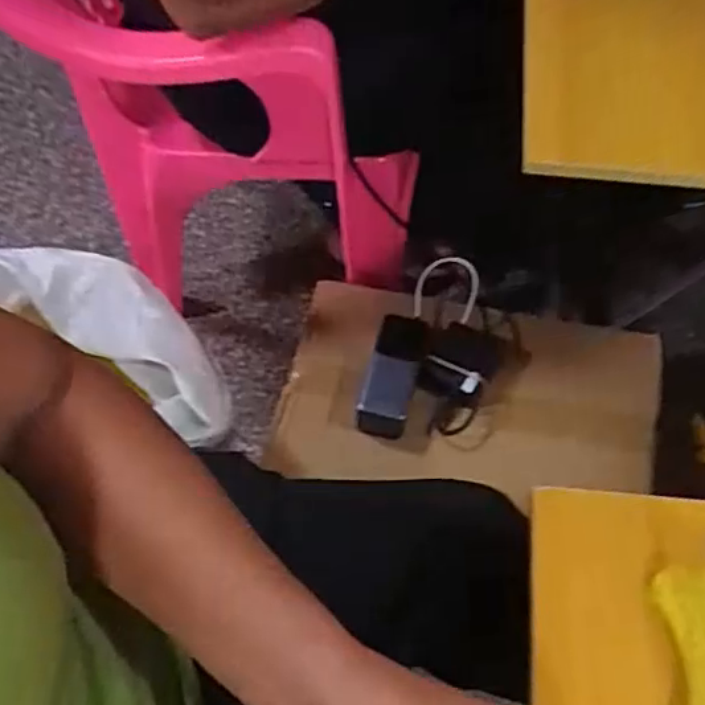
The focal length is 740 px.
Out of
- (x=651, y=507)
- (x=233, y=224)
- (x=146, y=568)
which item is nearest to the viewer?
(x=146, y=568)

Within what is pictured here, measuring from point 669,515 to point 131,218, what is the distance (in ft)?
2.907

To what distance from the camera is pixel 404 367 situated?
0.811 metres

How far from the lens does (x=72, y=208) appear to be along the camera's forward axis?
48.84 inches

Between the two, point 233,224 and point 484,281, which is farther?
point 233,224

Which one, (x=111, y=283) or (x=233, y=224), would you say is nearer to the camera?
(x=111, y=283)

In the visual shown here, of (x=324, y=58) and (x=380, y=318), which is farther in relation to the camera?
(x=380, y=318)

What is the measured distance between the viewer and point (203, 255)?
1.176 m

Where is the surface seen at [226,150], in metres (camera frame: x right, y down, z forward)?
(-0.139, -0.225, 0.844)

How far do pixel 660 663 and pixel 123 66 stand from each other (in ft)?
2.072

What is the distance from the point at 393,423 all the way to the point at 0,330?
1.673 feet

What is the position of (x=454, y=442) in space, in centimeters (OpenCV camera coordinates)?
(11.3, 9.9, 80.2)

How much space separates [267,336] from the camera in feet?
3.585

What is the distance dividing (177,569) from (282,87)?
504 mm

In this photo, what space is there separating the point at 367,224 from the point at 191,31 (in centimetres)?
34.9

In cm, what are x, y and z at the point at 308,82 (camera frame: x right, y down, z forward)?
(-3.7, -23.9, 66.8)

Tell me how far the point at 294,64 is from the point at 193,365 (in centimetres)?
27.9

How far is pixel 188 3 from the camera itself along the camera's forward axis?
0.642 m

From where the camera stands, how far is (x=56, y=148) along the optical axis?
4.228 ft

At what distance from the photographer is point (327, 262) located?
1.107 metres

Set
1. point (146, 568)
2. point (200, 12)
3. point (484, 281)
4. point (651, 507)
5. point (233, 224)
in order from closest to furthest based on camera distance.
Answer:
1. point (146, 568)
2. point (651, 507)
3. point (200, 12)
4. point (484, 281)
5. point (233, 224)

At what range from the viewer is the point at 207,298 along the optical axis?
1138mm

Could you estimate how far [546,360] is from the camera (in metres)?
0.835
